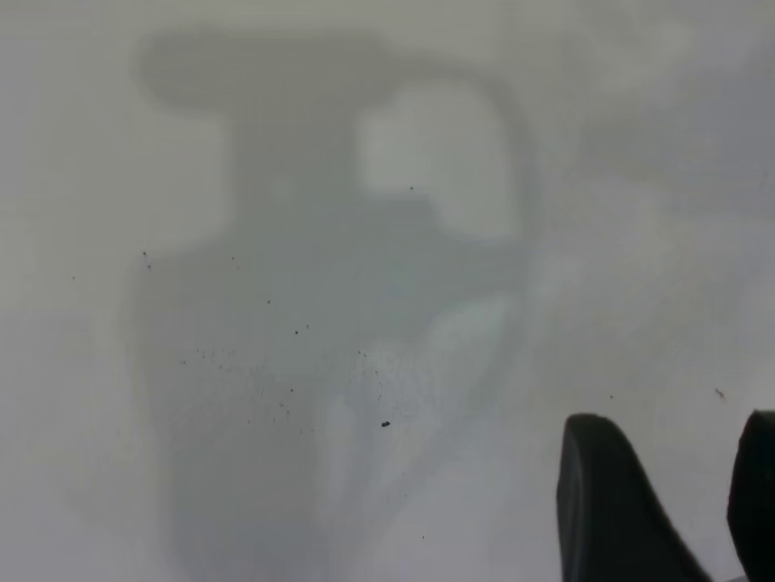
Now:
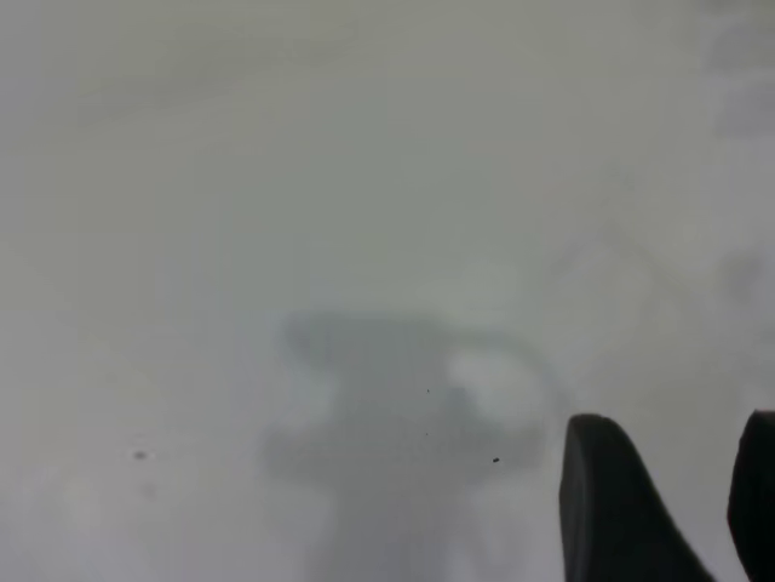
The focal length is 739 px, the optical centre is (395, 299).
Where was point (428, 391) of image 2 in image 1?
[296, 326]
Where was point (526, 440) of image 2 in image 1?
[426, 393]
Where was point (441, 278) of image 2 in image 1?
[323, 165]
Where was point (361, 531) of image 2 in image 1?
[196, 505]
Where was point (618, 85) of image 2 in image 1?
out of view
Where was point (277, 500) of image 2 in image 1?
[74, 468]
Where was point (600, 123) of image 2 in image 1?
out of view
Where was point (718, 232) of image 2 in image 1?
[718, 122]
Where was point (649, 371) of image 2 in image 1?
[596, 309]
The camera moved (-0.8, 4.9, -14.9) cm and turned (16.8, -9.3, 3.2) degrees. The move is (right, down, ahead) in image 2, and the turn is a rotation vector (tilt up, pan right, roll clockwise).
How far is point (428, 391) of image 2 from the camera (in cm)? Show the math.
Same point in image 1: (296, 326)
Lens distortion: small
Without the rotation = (296, 326) rotated by (-16.8, 9.3, -3.2) degrees = (423, 554)
Parallax in y = 554 − 391 = 163 px
Pixels from centre = 554 − 299 = 255 px
Depth = (focal length × move down − pixels from centre × move ahead) ÷ parallax = (739 × 4.9 − 255 × (-14.9)) ÷ 163 = (3621.1 − (-3799.5)) ÷ 163 = 7420.6 ÷ 163 = 45.5 cm
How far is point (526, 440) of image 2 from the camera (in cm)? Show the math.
Same point in image 1: (426, 393)
Lens distortion: small
Without the rotation = (426, 393) rotated by (-16.8, 9.3, -3.2) degrees = (569, 628)
Parallax in y = 628 − 440 = 188 px
Pixels from centre = 628 − 299 = 329 px
Depth = (focal length × move down − pixels from centre × move ahead) ÷ parallax = (739 × 4.9 − 329 × (-14.9)) ÷ 188 = (3621.1 − (-4902.1)) ÷ 188 = 8523.2 ÷ 188 = 45.3 cm
